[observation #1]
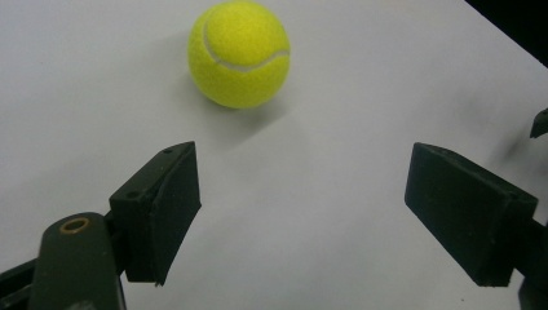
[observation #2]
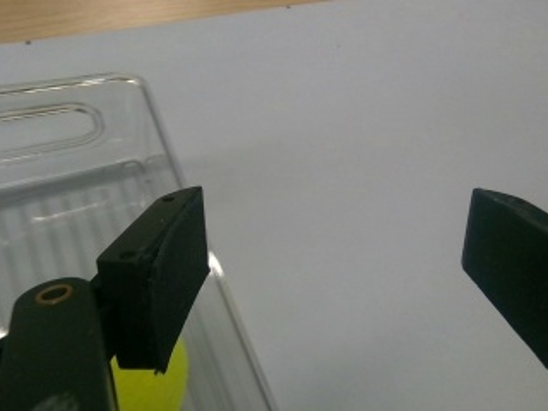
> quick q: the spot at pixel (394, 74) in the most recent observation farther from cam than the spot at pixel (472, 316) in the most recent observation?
yes
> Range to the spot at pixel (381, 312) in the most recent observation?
about 9.3 inches
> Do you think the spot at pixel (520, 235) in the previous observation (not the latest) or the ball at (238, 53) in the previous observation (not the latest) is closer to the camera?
the spot at pixel (520, 235) in the previous observation (not the latest)
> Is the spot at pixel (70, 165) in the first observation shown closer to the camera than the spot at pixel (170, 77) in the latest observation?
yes
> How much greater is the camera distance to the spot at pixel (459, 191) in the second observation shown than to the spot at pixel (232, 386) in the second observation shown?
about 3.7 inches
